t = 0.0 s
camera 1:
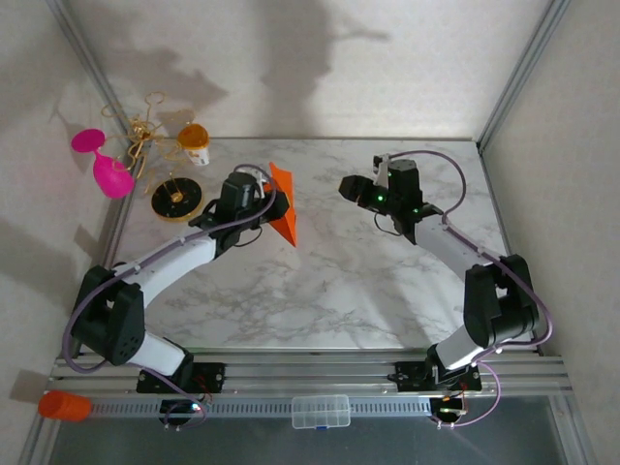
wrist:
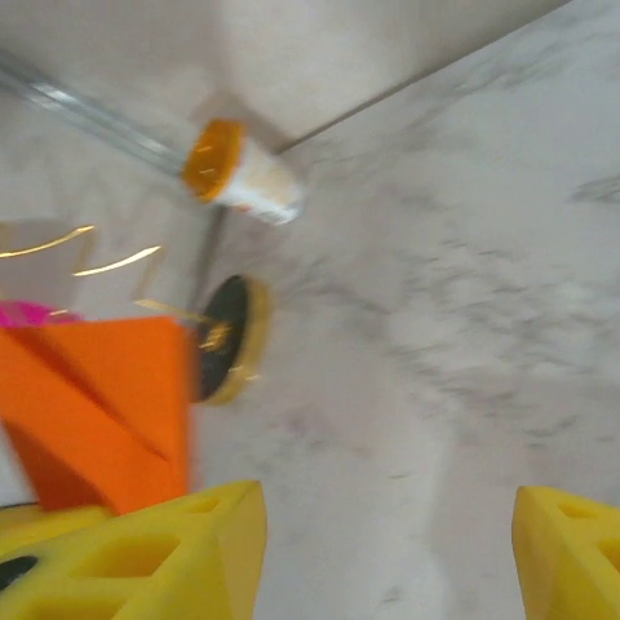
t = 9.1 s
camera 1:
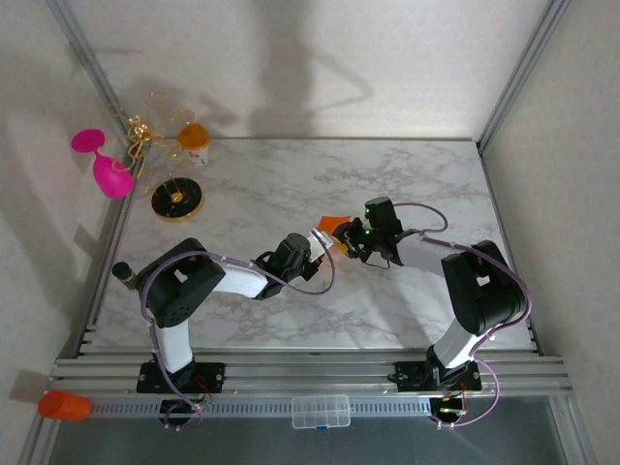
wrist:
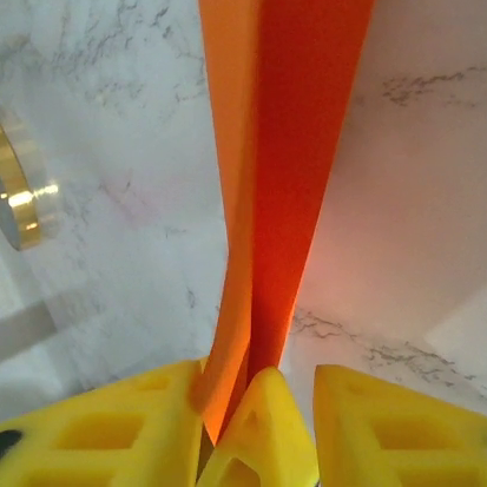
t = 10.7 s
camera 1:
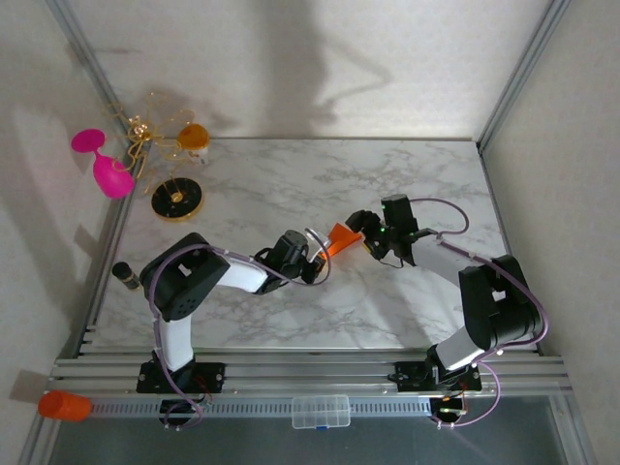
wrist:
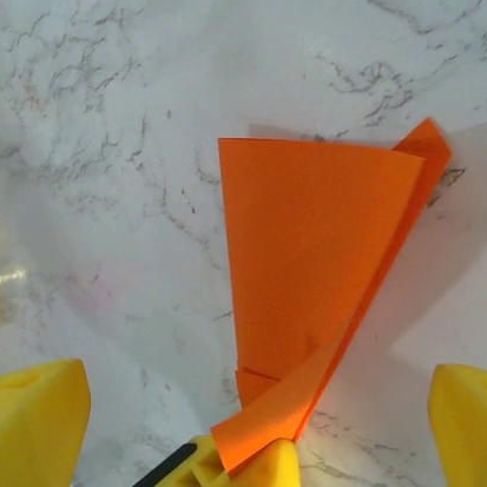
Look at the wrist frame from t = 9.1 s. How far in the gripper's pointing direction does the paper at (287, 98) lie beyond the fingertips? 1.9 in
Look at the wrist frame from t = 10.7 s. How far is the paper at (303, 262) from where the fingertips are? 3.0 in
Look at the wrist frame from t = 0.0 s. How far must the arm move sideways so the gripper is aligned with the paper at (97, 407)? 4.6 in left
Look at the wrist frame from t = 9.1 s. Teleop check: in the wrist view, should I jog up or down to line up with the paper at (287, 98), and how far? 1.9 in up
